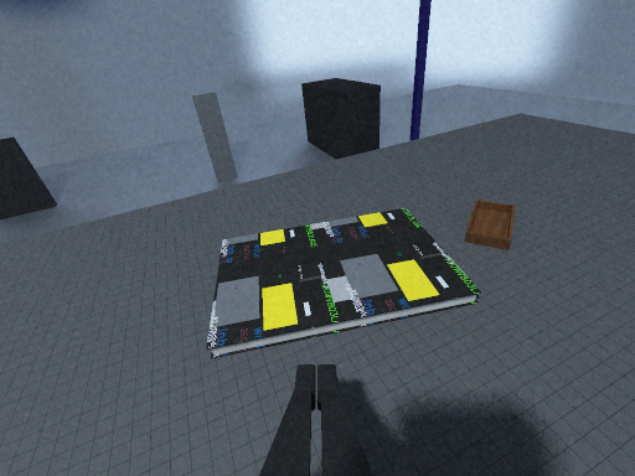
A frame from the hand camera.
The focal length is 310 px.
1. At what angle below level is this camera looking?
34 deg
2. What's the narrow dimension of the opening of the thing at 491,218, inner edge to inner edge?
3.1 centimeters
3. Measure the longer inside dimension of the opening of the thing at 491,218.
6.1 centimeters
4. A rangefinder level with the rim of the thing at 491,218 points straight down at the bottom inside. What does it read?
0.8 centimeters
